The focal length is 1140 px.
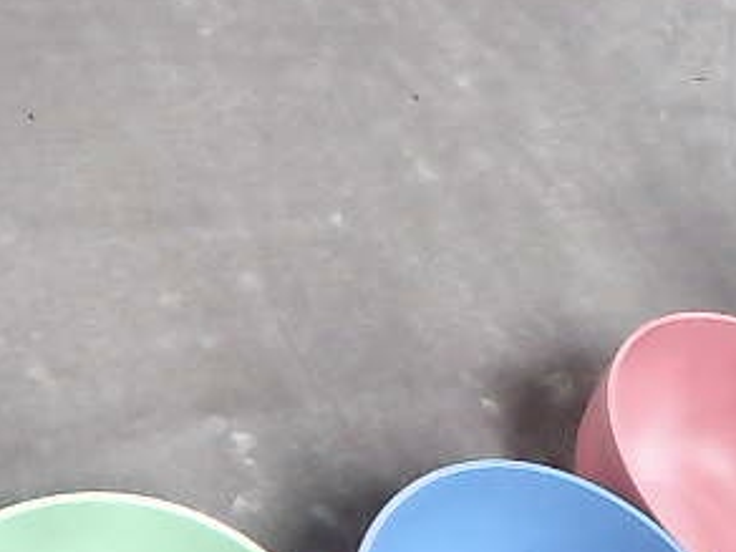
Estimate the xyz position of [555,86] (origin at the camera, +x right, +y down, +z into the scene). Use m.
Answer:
(0.111, -0.112, 0.725)

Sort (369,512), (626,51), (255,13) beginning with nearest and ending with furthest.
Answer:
(369,512), (255,13), (626,51)

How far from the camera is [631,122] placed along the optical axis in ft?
2.391

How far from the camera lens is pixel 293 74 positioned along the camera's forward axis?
64.0 centimetres

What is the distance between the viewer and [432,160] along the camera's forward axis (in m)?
0.635

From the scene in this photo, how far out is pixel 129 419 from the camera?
1.480ft

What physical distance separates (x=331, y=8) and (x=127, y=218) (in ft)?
0.758

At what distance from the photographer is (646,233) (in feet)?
2.172

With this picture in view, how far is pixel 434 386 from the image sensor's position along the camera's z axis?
0.527 metres

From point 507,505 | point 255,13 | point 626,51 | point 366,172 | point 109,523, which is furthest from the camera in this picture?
point 626,51

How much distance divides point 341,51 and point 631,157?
0.593 feet

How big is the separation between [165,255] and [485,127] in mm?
232

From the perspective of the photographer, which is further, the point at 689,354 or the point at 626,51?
the point at 626,51

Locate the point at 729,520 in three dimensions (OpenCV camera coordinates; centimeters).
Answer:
(15.8, 10.9, 52.4)

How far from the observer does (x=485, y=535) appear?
0.431 meters

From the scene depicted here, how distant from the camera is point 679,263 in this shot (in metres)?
0.655

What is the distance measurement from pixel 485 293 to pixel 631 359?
10.1cm

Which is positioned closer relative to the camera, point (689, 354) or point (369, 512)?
point (369, 512)

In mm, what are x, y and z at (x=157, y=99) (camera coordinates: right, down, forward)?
(-107, -90, 585)

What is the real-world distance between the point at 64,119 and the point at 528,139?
0.881 feet

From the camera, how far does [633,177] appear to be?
69.2cm

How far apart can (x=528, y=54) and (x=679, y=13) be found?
0.155 m
